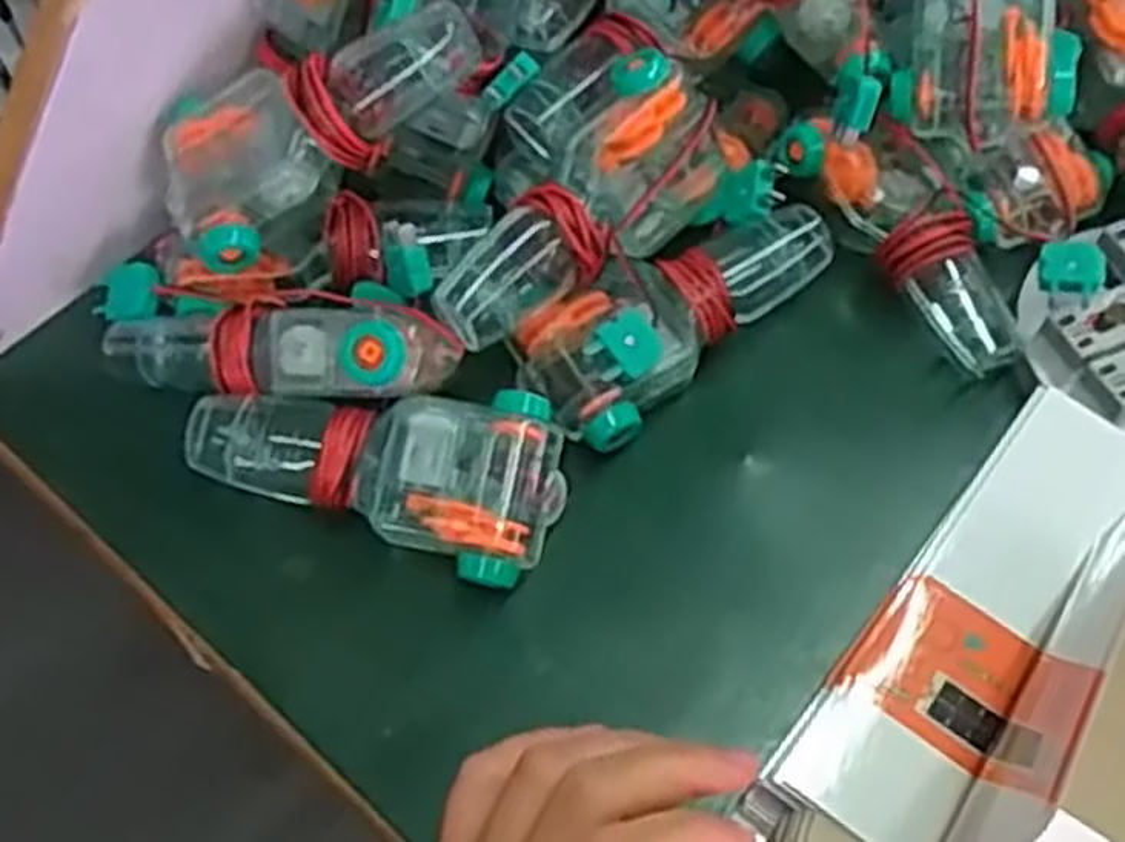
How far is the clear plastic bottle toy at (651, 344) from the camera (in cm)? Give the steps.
Edge pixels: (556, 423), (804, 204)
Actual span ≈ 12.0 cm
Span in the image = sqrt((804 - 556)^2 + (423 - 204)^2) = 331 px
Focal length ≈ 1180 px
Depth = focal length * actual span / span in the image = 1180 * 12.0 / 331 = 42.8 cm
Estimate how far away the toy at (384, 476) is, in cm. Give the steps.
Edge pixels: (183, 458), (562, 456)
Actual span ≈ 13.2 cm
Span in the image = sqrt((562 - 183)^2 + (458 - 456)^2) = 379 px
Depth = focal length * actual span / span in the image = 1180 * 13.2 / 379 = 41.1 cm
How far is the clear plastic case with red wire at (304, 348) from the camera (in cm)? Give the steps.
Edge pixels: (102, 352), (464, 352)
Actual span ≈ 12.6 cm
Span in the image = 464 - 102 = 362 px
Depth = focal length * actual span / span in the image = 1180 * 12.6 / 362 = 41.1 cm
